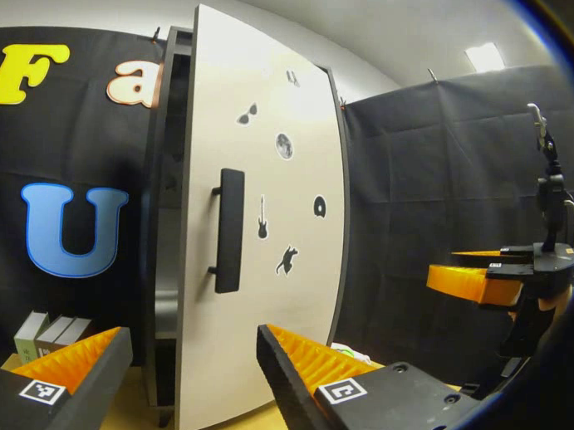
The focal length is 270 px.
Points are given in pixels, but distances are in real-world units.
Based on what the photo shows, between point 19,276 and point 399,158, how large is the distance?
1563 millimetres

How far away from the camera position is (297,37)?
1.461m

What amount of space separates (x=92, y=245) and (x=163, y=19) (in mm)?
1160

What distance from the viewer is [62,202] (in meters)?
0.541

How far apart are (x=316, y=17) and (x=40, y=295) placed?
2.466m

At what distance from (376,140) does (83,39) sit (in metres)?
1.403

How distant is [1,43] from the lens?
30.7cm

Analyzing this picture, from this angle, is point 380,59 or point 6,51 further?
point 380,59

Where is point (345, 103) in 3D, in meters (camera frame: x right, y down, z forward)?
(0.410, -0.746, 1.494)

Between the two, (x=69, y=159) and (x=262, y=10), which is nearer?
(x=69, y=159)

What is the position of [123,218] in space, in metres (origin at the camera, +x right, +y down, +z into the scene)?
(-0.470, 0.016, 0.665)

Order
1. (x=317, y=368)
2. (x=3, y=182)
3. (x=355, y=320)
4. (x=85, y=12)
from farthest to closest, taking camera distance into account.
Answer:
(x=355, y=320), (x=85, y=12), (x=3, y=182), (x=317, y=368)

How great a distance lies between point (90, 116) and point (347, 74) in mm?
1831

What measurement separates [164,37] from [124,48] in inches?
8.67

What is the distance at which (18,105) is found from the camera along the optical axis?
42.1 cm

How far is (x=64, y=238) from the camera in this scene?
1.775 ft

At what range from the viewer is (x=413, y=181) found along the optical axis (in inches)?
44.67

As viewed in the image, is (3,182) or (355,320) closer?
(3,182)

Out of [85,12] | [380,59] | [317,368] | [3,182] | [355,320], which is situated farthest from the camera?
[380,59]

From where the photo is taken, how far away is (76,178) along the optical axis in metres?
0.571

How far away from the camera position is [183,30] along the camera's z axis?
15.32 inches

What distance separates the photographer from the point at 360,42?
71.40 inches

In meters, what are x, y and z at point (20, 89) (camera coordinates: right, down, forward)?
(-0.773, -0.464, 0.414)
